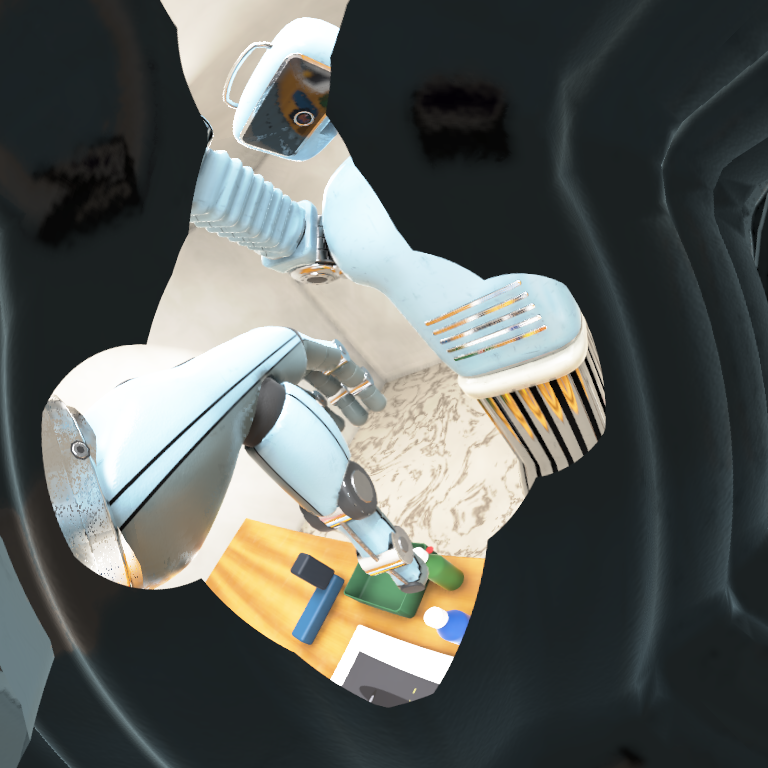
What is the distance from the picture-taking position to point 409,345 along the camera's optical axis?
2988 mm

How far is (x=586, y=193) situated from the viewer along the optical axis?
0.070 feet

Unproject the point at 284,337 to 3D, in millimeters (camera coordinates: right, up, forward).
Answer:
(-41, 19, 134)

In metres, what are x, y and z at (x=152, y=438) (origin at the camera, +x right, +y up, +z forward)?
(-0.045, -0.011, 0.054)

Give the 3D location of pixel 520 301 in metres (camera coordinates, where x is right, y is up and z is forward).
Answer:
(0.166, 0.100, 0.377)

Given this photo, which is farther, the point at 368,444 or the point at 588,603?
the point at 368,444

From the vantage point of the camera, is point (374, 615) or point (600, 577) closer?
point (600, 577)

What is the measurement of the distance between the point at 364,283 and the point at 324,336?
267.5 cm

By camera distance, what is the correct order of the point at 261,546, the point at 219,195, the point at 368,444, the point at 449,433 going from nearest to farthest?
the point at 219,195 → the point at 261,546 → the point at 449,433 → the point at 368,444

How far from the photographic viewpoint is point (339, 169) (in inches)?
14.20

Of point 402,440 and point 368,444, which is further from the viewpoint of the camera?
point 368,444

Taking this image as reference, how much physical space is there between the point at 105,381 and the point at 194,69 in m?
1.871

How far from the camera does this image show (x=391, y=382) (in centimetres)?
338.6

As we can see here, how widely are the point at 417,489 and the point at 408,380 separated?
54.88 inches

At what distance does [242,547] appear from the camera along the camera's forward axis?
110.4 cm

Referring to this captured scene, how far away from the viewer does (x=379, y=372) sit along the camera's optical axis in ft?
11.171

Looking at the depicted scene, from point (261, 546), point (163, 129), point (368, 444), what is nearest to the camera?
point (163, 129)

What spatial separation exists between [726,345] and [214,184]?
359 millimetres

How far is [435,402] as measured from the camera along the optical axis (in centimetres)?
254.1

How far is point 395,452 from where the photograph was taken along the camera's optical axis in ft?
7.839

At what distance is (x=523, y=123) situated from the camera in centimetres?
1.5

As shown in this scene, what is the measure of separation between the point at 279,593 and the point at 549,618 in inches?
38.72
